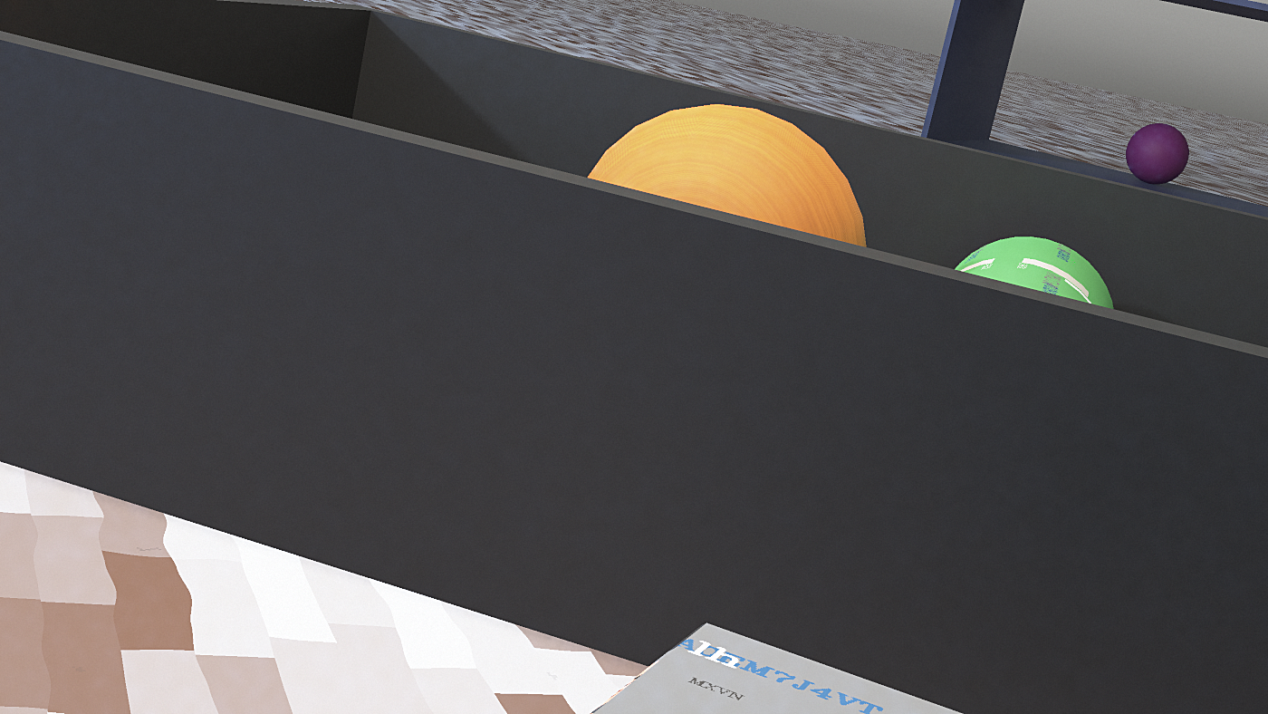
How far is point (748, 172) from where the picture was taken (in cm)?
41.7

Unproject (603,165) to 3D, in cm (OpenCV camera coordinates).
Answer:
(-0.8, -4.8, 43.6)

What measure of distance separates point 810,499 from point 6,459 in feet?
0.48

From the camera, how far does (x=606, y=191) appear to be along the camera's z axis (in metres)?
0.28

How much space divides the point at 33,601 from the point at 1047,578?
0.507 feet

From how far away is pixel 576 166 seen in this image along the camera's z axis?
58.0 cm

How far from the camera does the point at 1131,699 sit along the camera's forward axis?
0.877 feet

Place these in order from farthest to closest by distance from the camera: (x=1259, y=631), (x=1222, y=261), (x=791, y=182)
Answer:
(x=1222, y=261) > (x=791, y=182) > (x=1259, y=631)

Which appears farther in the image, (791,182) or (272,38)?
(272,38)

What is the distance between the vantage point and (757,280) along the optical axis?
0.27 metres

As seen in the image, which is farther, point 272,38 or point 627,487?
point 272,38

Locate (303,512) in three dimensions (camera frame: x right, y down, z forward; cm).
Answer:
(-5.7, 2.7, 30.2)

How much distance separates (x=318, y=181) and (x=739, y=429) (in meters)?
0.08

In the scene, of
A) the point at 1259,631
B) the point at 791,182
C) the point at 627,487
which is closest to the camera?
the point at 1259,631

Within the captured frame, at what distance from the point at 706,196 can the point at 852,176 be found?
0.495 feet

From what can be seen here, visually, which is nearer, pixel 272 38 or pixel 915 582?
pixel 915 582

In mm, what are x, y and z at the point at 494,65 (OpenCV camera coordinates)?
(-47, -97, 582)

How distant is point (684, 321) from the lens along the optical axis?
27.7 cm

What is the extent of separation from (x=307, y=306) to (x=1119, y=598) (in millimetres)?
140

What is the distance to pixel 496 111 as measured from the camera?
1.918 ft

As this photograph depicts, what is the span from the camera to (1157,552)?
0.26 meters

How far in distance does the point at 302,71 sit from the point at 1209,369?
366mm

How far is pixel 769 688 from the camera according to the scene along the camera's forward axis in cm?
18.9
